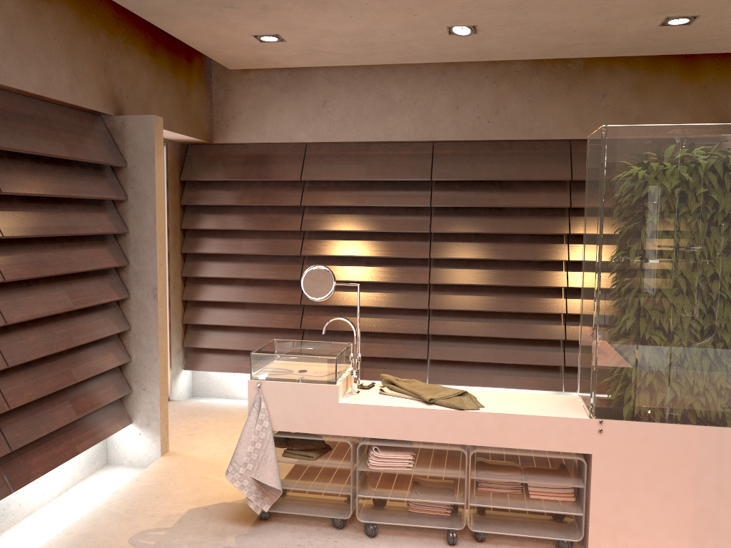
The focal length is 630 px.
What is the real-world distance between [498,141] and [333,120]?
1242 mm

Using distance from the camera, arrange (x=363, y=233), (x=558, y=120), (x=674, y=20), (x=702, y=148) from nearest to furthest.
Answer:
(x=702, y=148) → (x=674, y=20) → (x=558, y=120) → (x=363, y=233)

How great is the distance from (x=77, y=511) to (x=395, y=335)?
2.45m

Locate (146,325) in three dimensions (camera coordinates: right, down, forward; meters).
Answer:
(-1.28, 0.30, 3.71)

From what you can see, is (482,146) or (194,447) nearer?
(194,447)

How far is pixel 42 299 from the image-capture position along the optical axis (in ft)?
9.91

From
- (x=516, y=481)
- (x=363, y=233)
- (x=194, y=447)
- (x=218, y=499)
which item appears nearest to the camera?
(x=516, y=481)

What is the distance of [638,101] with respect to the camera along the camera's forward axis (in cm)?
437

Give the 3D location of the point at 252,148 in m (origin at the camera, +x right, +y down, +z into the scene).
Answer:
(-0.89, -0.99, 4.97)

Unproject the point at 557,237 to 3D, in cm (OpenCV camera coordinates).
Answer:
(138, -26, 456)

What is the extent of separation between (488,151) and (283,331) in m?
2.08

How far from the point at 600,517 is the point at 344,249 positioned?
2.70 meters

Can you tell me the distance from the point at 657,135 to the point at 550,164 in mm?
2027

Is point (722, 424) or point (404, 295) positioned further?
point (404, 295)

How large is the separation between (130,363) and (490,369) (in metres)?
2.51

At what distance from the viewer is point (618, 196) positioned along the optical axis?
8.32 feet

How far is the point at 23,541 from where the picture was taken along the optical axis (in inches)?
115

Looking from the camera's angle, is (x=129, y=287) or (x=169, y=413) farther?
(x=169, y=413)

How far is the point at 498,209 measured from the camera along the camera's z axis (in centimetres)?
462

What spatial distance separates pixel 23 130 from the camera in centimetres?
289

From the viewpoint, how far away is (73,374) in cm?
324

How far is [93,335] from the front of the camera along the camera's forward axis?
3.38 m

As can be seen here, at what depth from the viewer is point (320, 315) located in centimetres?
490
